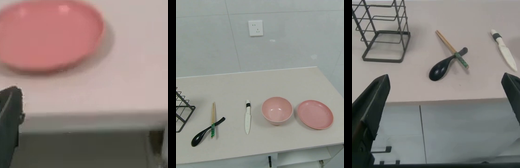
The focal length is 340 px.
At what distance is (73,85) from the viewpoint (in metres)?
0.423

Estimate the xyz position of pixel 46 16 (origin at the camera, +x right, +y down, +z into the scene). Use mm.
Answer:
(-54, -102, 530)

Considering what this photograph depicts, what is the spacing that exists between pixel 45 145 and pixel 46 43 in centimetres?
36.3

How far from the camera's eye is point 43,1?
53.7cm

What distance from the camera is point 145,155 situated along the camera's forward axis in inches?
29.46

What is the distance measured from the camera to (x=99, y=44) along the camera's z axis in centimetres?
48.4

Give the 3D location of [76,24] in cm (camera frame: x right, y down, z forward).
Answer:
(-0.9, -8.8, 51.4)

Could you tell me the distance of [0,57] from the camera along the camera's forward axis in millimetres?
461

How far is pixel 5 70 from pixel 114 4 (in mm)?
224

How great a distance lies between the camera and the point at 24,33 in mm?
508

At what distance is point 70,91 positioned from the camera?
41.6 cm

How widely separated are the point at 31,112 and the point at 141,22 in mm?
238

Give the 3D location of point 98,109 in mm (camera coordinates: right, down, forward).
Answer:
(17, 30, 389)

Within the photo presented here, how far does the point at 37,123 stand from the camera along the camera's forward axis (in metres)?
0.392

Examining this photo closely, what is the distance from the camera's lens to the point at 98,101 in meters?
0.400
